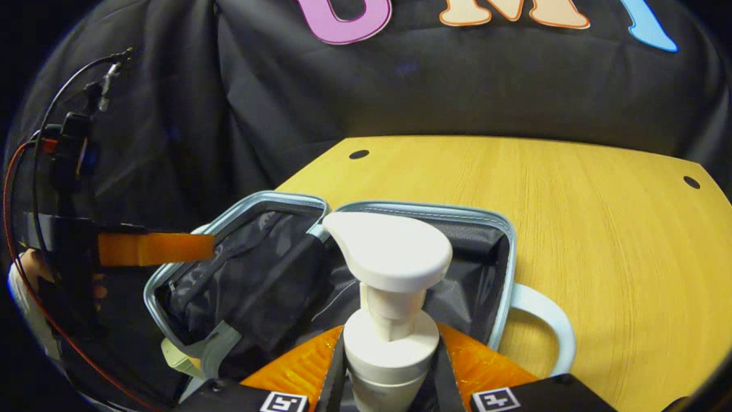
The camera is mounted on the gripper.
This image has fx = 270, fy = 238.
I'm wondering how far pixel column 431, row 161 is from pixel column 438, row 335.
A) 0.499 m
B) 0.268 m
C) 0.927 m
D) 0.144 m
A) 0.499 m
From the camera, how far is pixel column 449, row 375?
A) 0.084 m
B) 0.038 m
A) 0.084 m
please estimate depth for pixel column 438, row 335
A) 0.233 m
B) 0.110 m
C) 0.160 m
B) 0.110 m
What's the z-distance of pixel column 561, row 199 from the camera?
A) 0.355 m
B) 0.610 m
A) 0.355 m
